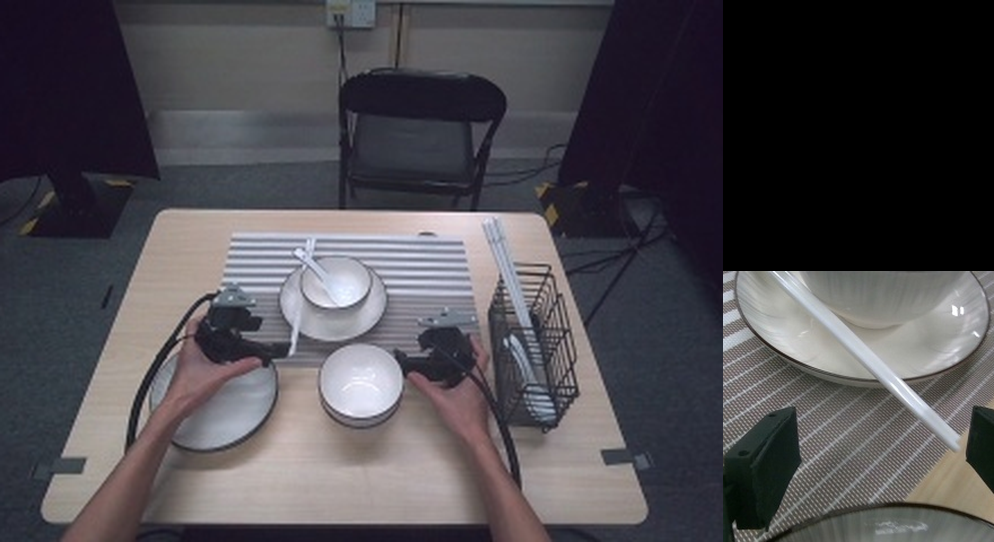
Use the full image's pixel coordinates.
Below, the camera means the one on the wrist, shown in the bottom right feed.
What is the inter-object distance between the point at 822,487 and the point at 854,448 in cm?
2.8

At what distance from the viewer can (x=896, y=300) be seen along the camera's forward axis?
13.0 cm

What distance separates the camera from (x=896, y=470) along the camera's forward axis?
142 millimetres

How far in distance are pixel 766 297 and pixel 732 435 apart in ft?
0.34

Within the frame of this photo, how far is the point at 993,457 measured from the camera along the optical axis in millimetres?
83

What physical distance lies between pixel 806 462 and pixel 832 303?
94 mm

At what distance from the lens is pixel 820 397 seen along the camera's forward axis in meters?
0.16

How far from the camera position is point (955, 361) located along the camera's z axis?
150mm

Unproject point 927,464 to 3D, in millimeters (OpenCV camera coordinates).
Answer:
(41, 35, 146)

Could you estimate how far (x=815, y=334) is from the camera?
18.1cm

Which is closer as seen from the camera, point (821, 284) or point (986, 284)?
point (821, 284)

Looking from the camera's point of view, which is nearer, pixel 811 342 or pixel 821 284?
pixel 821 284

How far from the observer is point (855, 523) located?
0.301ft

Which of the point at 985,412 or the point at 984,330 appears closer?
the point at 985,412

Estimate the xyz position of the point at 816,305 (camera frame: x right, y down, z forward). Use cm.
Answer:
(-2.5, -6.1, 14.7)

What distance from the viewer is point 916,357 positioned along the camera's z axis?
0.18 m

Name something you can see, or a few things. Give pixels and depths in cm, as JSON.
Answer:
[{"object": "plate", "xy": [960, 333], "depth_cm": 18.0}, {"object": "white chopstick", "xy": [863, 356], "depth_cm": 13.0}]

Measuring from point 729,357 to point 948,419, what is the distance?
0.508 feet
